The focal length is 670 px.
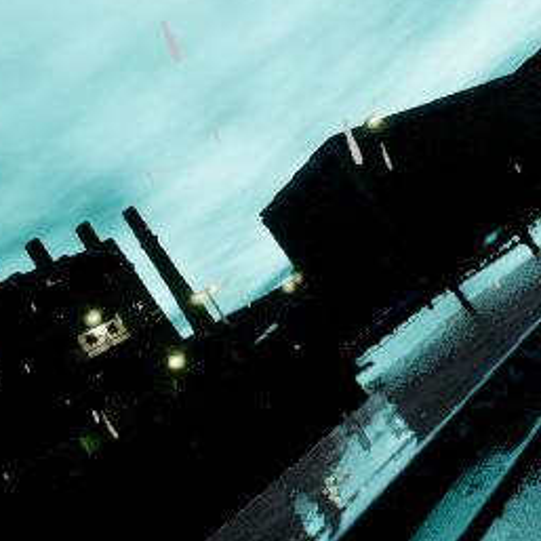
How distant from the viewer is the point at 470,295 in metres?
18.4

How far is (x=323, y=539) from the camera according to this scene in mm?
2900

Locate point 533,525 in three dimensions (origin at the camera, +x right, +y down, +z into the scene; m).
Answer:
(0.94, 0.89, 2.41)

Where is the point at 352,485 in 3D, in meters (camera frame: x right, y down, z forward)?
(0.45, 1.12, 3.65)

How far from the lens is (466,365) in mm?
4784

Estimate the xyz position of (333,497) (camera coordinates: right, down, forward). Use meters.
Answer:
(0.35, 1.20, 3.68)

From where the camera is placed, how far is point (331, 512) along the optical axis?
3.39 m

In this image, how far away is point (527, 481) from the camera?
283 centimetres

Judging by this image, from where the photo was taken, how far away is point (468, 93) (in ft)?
48.0

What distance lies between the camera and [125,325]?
4371cm

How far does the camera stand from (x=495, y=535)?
2.56 m

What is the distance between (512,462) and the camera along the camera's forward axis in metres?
2.94
